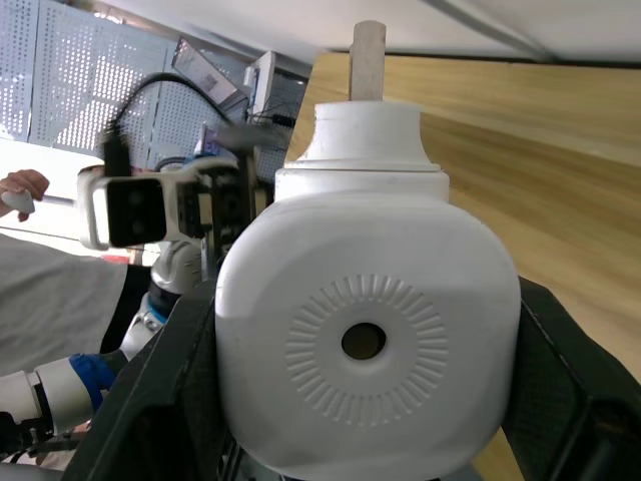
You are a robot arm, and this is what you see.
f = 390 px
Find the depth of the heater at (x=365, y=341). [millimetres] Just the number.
74
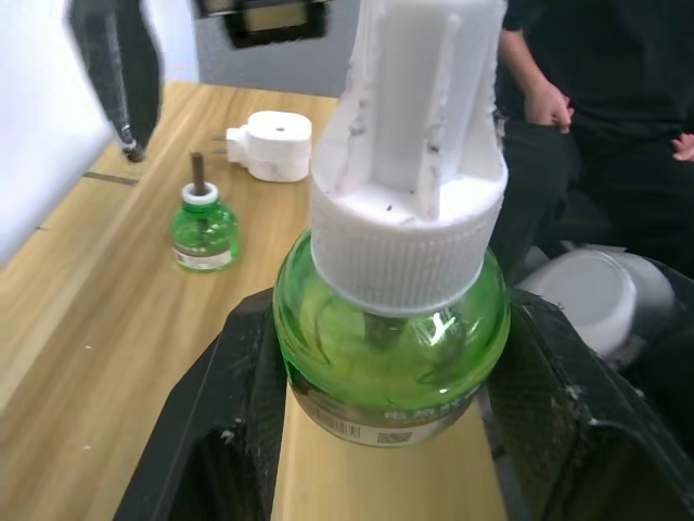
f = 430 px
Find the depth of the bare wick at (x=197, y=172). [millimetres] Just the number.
251
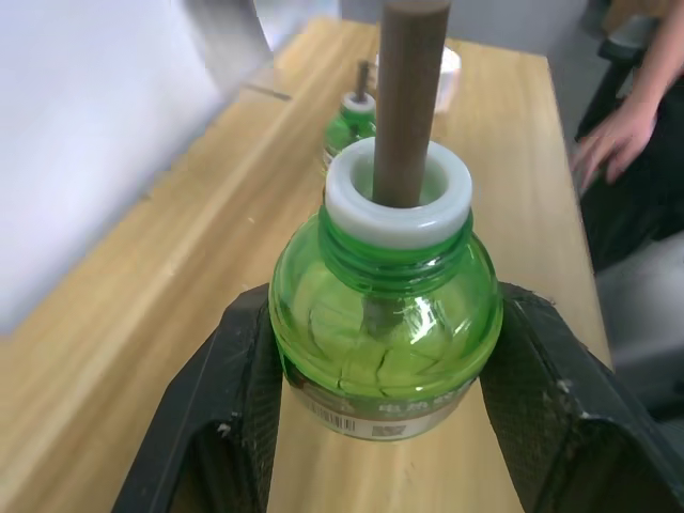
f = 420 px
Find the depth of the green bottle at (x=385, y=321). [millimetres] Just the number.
67
